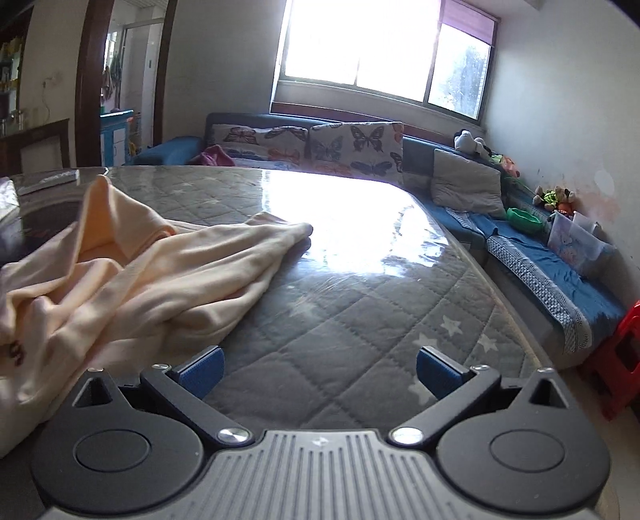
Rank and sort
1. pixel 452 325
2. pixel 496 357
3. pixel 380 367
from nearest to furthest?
1. pixel 380 367
2. pixel 496 357
3. pixel 452 325

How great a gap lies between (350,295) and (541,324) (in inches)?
45.58

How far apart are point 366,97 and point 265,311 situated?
2605 mm

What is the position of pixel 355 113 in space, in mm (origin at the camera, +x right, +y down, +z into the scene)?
(306, -1411, 2262)

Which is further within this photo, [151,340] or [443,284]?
[443,284]

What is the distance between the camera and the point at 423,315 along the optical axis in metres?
0.28

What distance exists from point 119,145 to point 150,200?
10.388 feet

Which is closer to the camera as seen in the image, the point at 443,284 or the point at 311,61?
the point at 443,284

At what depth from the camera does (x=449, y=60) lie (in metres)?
2.09

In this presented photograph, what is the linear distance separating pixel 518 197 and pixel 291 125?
178.2 centimetres

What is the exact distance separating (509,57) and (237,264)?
3.16m

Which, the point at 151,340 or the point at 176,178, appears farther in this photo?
the point at 176,178

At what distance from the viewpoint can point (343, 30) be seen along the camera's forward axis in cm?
194.4

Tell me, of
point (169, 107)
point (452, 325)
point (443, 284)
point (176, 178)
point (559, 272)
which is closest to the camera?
point (452, 325)

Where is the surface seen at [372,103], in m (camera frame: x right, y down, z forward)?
(0.458, -1.540, 2.266)

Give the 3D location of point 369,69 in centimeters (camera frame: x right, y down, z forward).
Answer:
(44.2, -187.4, 216.8)

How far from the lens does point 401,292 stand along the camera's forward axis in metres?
0.31

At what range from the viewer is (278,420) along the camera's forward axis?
159 mm

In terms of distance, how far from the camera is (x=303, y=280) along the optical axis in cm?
29.5

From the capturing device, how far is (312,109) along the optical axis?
7.166ft

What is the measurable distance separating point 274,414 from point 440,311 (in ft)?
0.66

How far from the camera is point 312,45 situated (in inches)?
79.50

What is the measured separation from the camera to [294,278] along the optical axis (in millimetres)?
293
